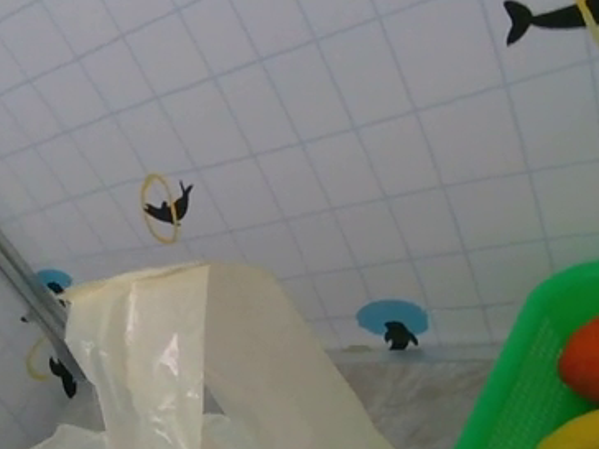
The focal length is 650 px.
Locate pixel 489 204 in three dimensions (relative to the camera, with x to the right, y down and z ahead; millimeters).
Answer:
(182, -18, 644)

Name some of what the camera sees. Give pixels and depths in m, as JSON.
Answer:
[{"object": "basket", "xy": [501, 411], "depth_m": 0.531}]

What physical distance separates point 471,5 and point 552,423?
362 mm

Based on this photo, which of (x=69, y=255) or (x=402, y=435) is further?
(x=69, y=255)

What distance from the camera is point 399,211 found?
0.687m

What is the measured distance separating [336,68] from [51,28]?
32.4cm

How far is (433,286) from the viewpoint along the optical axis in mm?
730

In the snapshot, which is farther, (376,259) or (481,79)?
(376,259)

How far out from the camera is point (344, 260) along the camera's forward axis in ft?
2.469

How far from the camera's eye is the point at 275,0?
599mm

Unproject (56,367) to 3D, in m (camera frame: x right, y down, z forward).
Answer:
(-0.409, 0.241, 1.038)

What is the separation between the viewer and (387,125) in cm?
63.3

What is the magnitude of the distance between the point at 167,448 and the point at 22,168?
77.4 centimetres

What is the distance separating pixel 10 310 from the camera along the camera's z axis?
981mm

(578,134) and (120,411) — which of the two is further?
(578,134)

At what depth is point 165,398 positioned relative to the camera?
0.573 ft

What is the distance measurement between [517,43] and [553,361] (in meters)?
0.279

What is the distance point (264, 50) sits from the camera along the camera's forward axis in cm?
63.1
